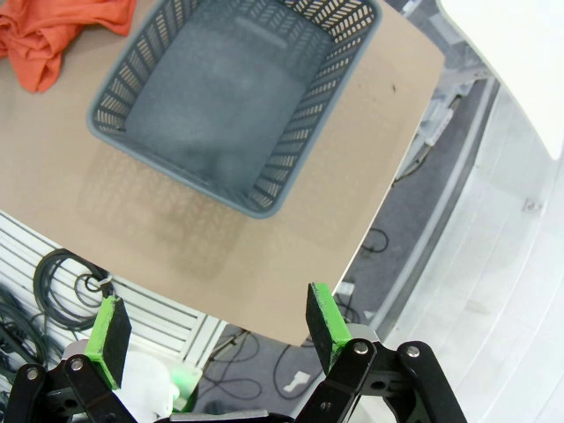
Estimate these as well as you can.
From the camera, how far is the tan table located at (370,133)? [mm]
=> 428
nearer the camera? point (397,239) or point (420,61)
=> point (420,61)
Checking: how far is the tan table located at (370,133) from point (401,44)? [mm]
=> 155
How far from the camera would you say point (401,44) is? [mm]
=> 410
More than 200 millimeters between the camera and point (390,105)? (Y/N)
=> Y
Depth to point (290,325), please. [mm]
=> 473
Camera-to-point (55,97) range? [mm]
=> 362
